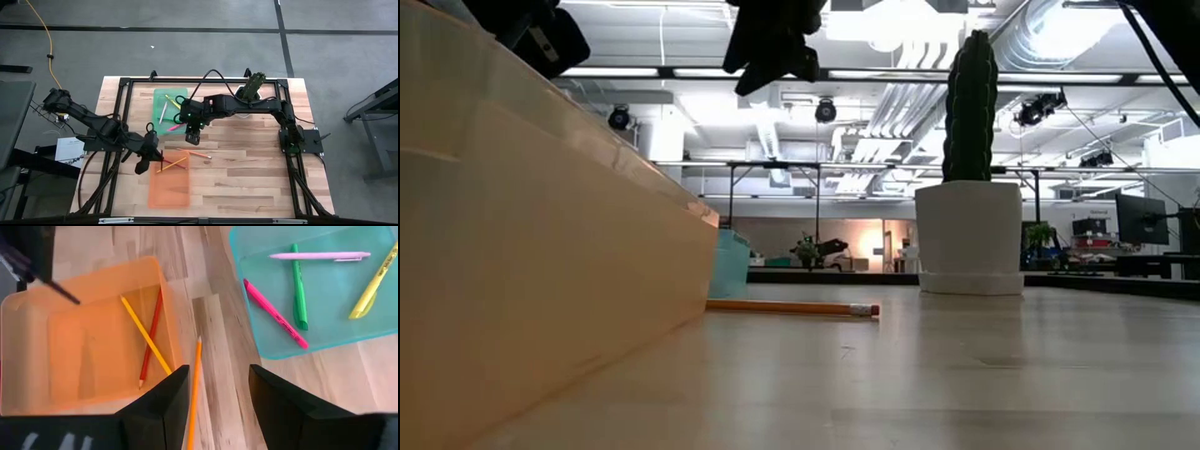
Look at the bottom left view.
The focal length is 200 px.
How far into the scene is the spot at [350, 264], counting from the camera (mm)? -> 310 mm
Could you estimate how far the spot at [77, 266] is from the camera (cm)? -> 37.9 cm
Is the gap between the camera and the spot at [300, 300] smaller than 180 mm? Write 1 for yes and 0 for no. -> 0
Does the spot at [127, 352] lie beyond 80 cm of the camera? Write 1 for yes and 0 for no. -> 0
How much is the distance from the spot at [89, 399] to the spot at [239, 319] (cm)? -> 27.7 cm
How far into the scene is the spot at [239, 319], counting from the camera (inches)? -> 12.5 in
